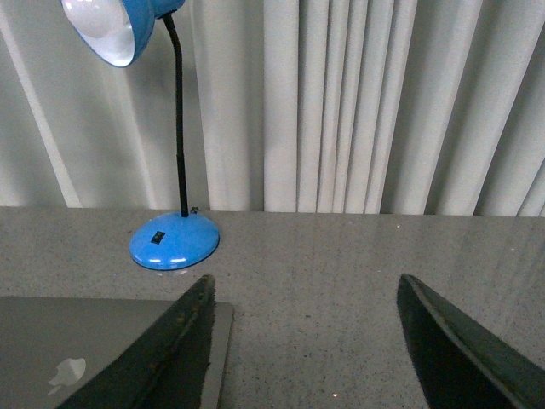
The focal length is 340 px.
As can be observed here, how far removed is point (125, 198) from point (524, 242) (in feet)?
2.315

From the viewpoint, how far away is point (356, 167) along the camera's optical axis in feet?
1.858

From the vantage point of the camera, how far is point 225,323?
1.277 feet

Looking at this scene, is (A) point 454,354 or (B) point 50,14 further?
(B) point 50,14

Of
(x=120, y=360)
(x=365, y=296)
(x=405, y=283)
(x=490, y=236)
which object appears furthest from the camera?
(x=490, y=236)

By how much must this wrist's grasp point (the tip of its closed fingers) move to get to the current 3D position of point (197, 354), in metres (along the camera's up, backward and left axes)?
(-0.015, 0.014, 0.027)

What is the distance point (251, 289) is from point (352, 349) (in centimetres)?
14.8

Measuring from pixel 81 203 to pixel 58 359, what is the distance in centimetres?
35.4

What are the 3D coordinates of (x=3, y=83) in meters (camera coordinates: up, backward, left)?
(0.198, -0.534, 0.428)

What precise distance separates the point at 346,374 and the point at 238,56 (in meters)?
0.436

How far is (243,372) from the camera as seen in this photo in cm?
34.5

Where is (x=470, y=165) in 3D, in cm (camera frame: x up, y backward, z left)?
(7.2, -56.3, -33.1)

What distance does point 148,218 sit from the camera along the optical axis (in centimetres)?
60.0

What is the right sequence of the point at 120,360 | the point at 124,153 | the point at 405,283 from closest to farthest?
the point at 120,360
the point at 405,283
the point at 124,153

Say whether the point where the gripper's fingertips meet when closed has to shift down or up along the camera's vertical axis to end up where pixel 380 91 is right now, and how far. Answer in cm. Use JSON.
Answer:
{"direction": "up", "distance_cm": 19.2}

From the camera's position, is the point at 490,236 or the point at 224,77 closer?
the point at 224,77

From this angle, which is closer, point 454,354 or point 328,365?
point 454,354

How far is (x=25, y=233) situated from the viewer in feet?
1.842

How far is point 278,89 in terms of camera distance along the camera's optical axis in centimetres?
49.4

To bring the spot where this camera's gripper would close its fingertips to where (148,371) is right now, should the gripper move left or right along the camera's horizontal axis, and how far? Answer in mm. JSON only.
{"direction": "left", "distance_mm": 31}

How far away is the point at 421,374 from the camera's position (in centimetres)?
9.0

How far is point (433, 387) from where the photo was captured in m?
0.084

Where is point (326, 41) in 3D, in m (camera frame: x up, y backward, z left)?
(0.223, -0.450, -0.071)

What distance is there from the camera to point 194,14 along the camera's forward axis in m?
0.456

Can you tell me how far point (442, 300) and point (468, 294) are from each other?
1.389 feet

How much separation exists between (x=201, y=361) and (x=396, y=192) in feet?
1.927

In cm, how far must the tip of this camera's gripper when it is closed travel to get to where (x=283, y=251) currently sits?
42.1
